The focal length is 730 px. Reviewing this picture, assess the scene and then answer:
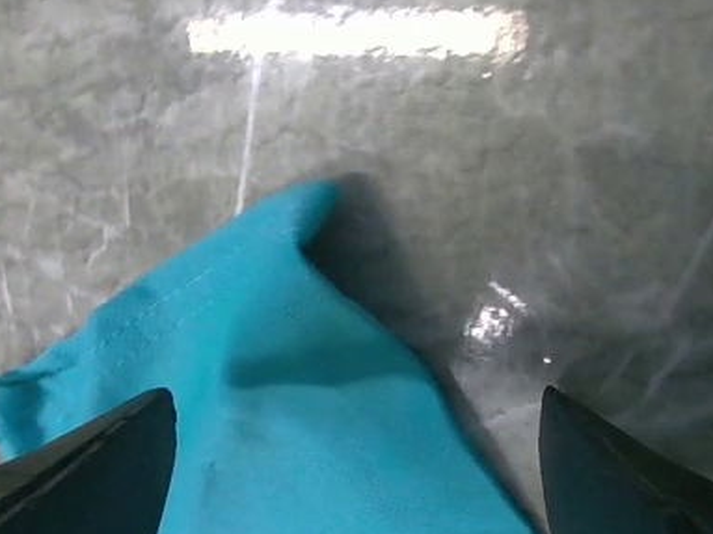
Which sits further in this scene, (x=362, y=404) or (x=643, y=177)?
(x=362, y=404)

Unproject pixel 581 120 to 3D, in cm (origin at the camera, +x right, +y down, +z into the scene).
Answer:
(4.0, -2.6, 13.0)

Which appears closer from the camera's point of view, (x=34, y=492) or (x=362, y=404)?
(x=34, y=492)

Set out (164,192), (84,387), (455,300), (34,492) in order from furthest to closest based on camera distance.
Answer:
(84,387) > (164,192) > (455,300) > (34,492)

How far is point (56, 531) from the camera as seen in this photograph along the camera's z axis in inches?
3.71

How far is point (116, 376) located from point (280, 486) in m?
0.053

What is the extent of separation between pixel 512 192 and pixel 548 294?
21 mm

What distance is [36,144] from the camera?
190 millimetres

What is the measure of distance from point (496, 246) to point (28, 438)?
15.2cm

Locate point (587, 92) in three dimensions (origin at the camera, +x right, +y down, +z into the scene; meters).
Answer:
(0.040, -0.030, 0.128)

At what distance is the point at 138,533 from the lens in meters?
0.125

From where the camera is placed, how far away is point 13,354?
0.728 feet

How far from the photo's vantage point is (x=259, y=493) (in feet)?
0.594

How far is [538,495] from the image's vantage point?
15.7 centimetres

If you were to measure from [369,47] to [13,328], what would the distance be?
0.141m

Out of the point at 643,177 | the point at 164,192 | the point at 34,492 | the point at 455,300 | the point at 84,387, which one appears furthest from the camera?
the point at 84,387

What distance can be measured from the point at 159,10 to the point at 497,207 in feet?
0.277

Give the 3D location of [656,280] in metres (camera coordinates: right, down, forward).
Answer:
(0.055, 0.002, 0.132)

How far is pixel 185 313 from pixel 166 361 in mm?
15

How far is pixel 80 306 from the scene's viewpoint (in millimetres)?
202

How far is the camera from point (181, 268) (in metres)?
0.177

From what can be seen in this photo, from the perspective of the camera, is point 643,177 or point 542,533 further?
point 542,533

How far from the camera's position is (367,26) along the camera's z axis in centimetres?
14.2
